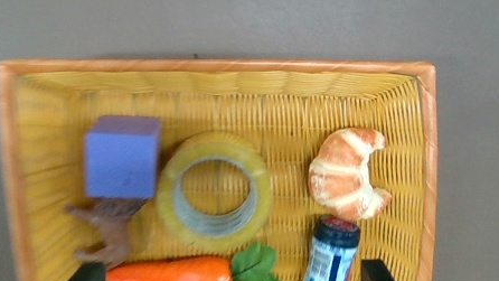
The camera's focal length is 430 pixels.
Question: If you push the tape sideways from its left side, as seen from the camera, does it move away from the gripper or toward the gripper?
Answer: toward the gripper

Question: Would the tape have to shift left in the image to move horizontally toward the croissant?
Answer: no

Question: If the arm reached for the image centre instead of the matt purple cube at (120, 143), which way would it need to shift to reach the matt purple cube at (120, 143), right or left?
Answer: left

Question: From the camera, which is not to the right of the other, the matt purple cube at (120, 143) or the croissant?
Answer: the matt purple cube

